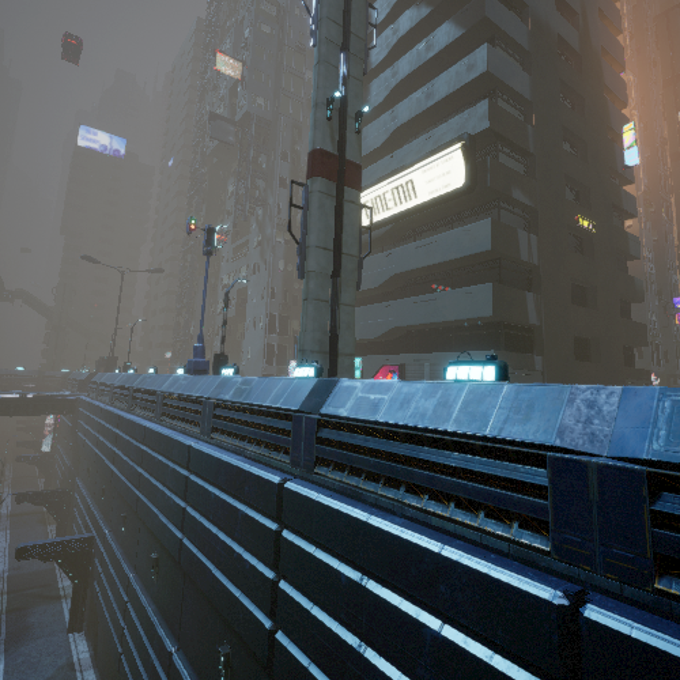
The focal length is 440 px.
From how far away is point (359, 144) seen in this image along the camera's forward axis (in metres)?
16.1

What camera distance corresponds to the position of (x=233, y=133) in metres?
45.8

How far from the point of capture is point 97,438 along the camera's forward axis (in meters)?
28.7

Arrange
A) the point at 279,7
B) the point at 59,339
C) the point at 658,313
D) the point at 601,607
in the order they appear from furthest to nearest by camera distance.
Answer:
1. the point at 59,339
2. the point at 279,7
3. the point at 658,313
4. the point at 601,607

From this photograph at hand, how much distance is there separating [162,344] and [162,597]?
63.5 m

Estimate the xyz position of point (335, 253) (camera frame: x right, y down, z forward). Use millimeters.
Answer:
(-179, -3089, 15115)

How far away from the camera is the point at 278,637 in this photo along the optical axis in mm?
9023

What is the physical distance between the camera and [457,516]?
250 inches

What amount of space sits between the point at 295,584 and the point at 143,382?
57.3ft

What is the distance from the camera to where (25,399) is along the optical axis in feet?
122

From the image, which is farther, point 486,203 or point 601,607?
point 486,203

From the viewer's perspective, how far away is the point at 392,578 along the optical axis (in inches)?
262

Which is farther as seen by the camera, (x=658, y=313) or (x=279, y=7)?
(x=279, y=7)

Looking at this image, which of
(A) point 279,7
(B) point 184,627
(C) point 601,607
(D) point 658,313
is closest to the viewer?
(C) point 601,607

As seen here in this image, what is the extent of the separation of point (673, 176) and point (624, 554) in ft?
187

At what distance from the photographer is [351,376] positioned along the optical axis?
15.3 m

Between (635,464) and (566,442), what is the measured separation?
2.42ft

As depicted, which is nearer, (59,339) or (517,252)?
(517,252)

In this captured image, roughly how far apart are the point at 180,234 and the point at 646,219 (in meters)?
66.9

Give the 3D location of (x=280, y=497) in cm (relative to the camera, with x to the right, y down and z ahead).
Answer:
(-127, 330, 953)

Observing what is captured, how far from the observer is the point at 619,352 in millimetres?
26295

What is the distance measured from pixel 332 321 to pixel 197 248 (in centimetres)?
4658

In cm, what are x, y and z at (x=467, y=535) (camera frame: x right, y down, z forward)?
(173, 263, 618)
